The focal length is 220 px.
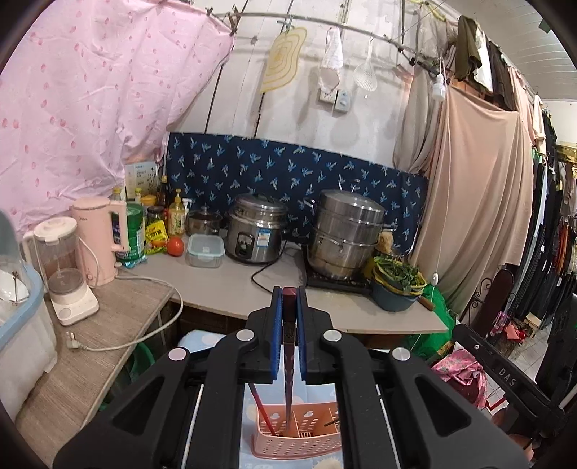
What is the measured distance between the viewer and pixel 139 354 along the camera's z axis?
21.57 inches

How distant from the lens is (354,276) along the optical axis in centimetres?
88.0

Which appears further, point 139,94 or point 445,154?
point 445,154

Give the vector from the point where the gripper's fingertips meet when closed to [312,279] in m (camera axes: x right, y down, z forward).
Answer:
(0.091, 0.141, 0.710)

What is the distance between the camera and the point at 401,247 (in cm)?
107.9

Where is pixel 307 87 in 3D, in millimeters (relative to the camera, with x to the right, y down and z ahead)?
(98, -809, 1027)

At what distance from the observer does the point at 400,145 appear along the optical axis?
3.644ft

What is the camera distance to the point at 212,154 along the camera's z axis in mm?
1036

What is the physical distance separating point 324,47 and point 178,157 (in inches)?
41.37

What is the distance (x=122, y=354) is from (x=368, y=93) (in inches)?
60.12

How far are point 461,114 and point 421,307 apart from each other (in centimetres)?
106.5

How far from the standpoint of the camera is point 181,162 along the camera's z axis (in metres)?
1.051

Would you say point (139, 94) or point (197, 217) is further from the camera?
point (197, 217)

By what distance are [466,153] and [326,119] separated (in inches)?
32.28

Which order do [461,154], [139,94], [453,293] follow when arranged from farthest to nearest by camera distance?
[453,293] > [461,154] > [139,94]

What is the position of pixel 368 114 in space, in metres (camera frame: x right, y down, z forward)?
(0.456, -0.686, 1.084)

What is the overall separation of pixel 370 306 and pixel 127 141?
47.97 inches

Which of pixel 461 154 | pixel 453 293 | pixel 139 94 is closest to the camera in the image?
pixel 139 94

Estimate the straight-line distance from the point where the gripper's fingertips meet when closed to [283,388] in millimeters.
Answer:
451

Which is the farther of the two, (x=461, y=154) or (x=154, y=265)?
(x=461, y=154)

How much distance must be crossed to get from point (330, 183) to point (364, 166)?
0.667 feet

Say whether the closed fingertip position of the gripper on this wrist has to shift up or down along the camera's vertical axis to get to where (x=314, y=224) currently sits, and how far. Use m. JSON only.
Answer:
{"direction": "up", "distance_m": 0.073}

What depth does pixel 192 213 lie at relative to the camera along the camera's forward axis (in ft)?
3.360

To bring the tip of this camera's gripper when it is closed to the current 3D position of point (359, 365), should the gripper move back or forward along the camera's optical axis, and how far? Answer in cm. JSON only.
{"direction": "back", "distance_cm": 7.2}

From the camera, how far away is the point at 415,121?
3.242ft

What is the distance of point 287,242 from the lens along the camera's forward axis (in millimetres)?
1247

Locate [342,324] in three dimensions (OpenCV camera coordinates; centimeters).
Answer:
(17.3, 29.5, 66.6)
